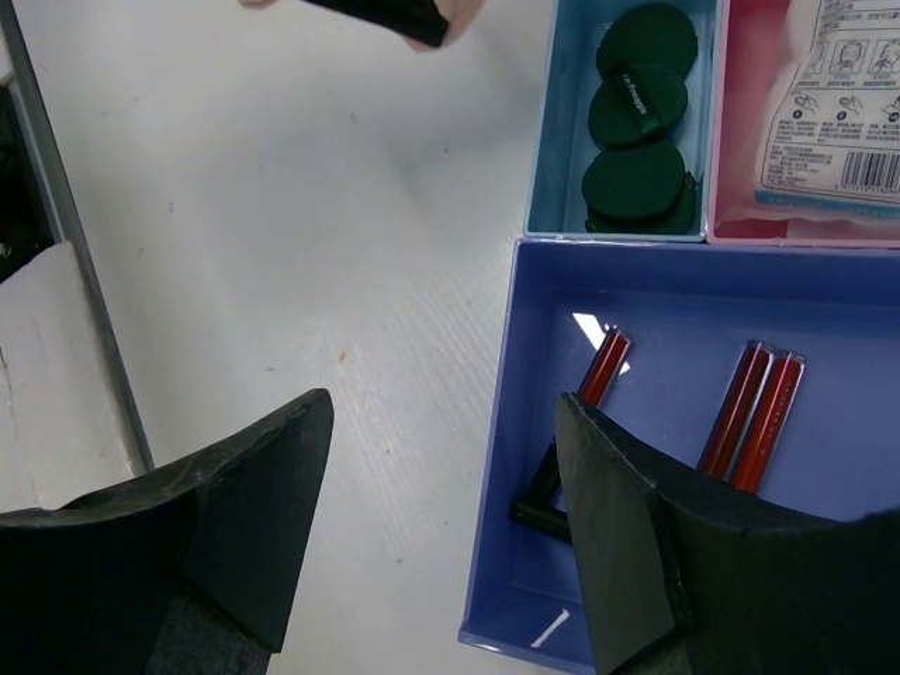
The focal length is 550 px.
- Which side edge of the image, left or right, would the dark green disc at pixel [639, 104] reach first if pushed sideways along the shortest route out?
= right
- Suppose two grippers wait at opposite side edges of the image. Which one, right or left, has the longer reach to the dark green disc?
= left
